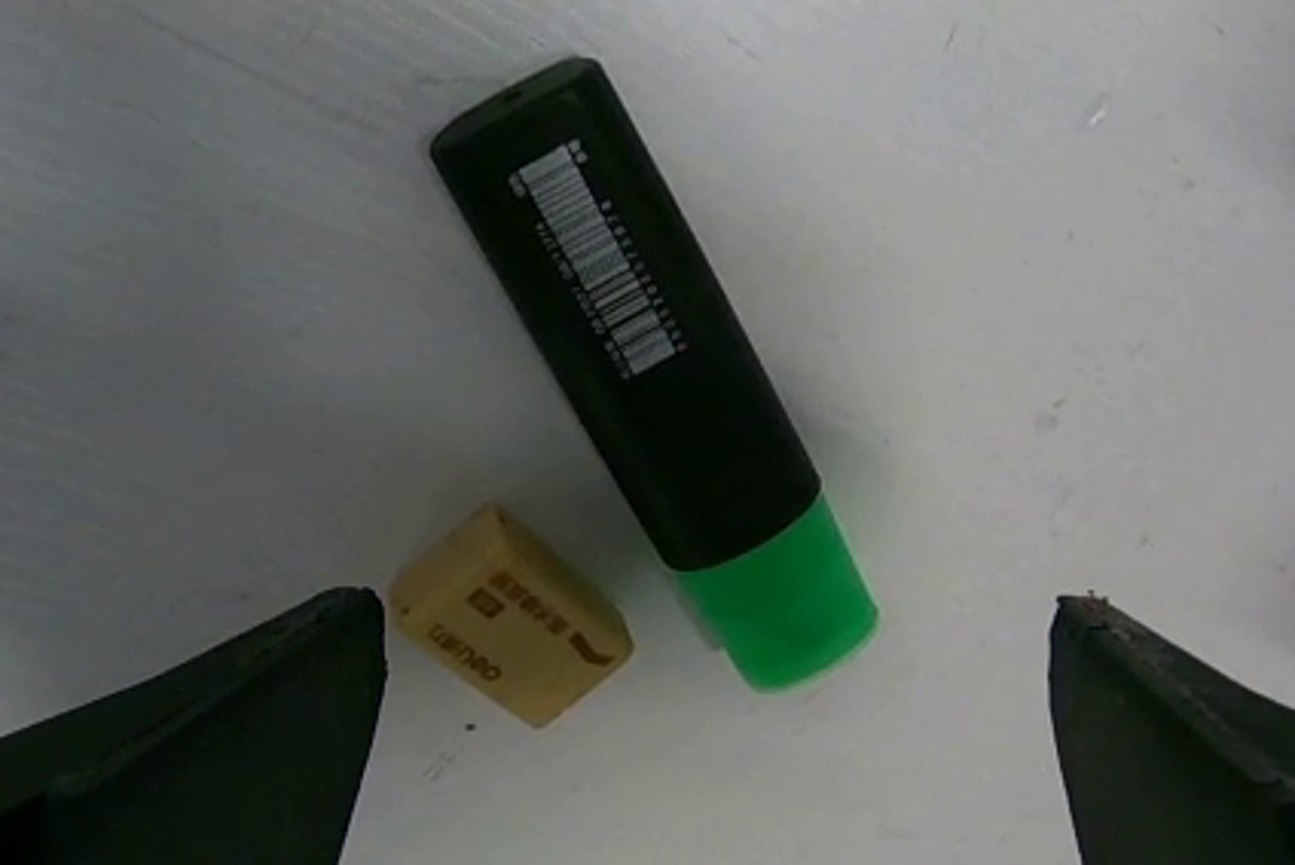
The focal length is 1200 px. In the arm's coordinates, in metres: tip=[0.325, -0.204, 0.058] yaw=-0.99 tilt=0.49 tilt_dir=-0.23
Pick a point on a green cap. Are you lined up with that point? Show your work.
Green cap: pixel (792, 609)
Spot straight below the gripper: (638, 492)
Offset right in the picture ~ 0.023 m
Offset up in the picture ~ -0.026 m
Picture right, in the arm's axes = (cos(yaw), sin(yaw)) = (cos(-0.99), sin(-0.99)) = (0.549, -0.836)
Picture up, in the arm's axes = (-sin(yaw), cos(yaw)) = (0.836, 0.549)
Move = offset right * picture right + offset up * picture up = 0.023 * (0.549, -0.836) + (-0.026) * (0.836, 0.549) = (-0.009, -0.034) m
New position = tip + move = (0.325, -0.204) + (-0.009, -0.034) = (0.316, -0.238) m
Distance to move = sqrt((-0.009)**2 + (-0.034)**2) = 0.035 m
Lined up (within 0.02 m)? 0.035 >= 0.02, so no
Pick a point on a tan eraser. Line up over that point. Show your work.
Tan eraser: pixel (493, 603)
Spot straight below the gripper: (638, 492)
Offset right in the picture ~ -0.023 m
Offset up in the picture ~ -0.016 m
Picture right, in the arm's axes = (cos(yaw), sin(yaw)) = (cos(-0.99), sin(-0.99)) = (0.549, -0.836)
Picture up, in the arm's axes = (-sin(yaw), cos(yaw)) = (0.836, 0.549)
Move = offset right * picture right + offset up * picture up = -0.023 * (0.549, -0.836) + (-0.016) * (0.836, 0.549) = (-0.026, 0.010) m
New position = tip + move = (0.325, -0.204) + (-0.026, 0.010) = (0.299, -0.194) m
Distance to move = sqrt((-0.026)**2 + 0.010**2) = 0.028 m
Lined up to begin with (within 0.02 m)? 0.028 >= 0.02, so no
